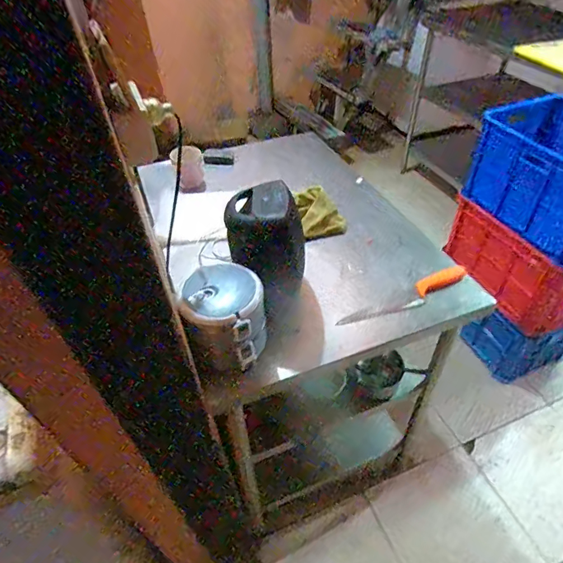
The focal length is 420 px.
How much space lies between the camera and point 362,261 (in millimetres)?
961

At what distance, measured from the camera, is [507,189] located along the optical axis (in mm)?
1449

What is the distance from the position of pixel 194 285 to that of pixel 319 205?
43.8cm

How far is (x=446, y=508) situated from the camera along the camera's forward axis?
1329 millimetres

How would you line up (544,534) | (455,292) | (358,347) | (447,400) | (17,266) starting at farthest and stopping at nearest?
(447,400) > (544,534) > (455,292) > (358,347) > (17,266)

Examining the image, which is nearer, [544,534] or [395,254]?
[395,254]

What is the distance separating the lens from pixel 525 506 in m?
1.381

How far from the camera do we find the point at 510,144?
1.399 m

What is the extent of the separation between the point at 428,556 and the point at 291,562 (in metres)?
0.410

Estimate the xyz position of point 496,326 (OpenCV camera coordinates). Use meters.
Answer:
(0.796, 0.167, 1.555)

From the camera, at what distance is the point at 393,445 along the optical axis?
1346 mm

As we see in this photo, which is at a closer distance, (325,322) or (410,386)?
(325,322)

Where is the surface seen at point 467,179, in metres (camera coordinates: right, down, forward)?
(0.684, -0.375, 1.544)

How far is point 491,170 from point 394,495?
3.754ft

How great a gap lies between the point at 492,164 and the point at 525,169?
111 mm

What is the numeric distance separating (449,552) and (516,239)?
1035 mm

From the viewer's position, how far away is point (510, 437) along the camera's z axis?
1.523 m

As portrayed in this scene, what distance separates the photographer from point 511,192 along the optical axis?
1.445 m

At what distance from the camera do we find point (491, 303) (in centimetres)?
86.7

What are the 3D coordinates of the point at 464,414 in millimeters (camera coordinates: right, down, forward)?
(688, 499, 1578)

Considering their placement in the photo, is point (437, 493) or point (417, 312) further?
point (437, 493)

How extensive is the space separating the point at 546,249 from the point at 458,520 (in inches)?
36.04

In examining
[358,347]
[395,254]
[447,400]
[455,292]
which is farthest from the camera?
[447,400]
